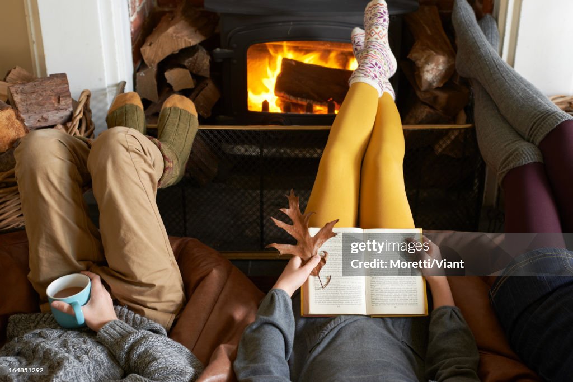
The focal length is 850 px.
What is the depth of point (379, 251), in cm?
184.7
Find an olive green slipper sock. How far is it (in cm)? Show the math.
Position in the image: (175, 137)
Endpoints: (170, 185), (181, 95)
Size in pixels = sqrt((181 - 170)**2 + (185 - 95)**2) = 91 px
Actual size ~ 22.9 cm
Distance = focal length * actual size / size in pixels = 850 * 22.9 / 91 = 213.9 cm
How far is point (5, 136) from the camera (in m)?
1.986
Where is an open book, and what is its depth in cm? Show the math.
Position in the image: (362, 286)
Endpoints: (306, 281), (424, 288)
Size in pixels = sqrt((424 - 306)**2 + (288 - 281)**2) = 118 px
Actual size ~ 25.4 cm
Distance = focal length * actual size / size in pixels = 850 * 25.4 / 118 = 183.0 cm
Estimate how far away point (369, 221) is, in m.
1.924
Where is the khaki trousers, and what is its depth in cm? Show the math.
Position in the image: (120, 216)
Endpoints: (39, 130), (171, 323)
Size in pixels = sqrt((171 - 39)**2 + (323 - 130)**2) = 234 px
Actual size ~ 50.7 cm
Distance = focal length * actual size / size in pixels = 850 * 50.7 / 234 = 184.2 cm
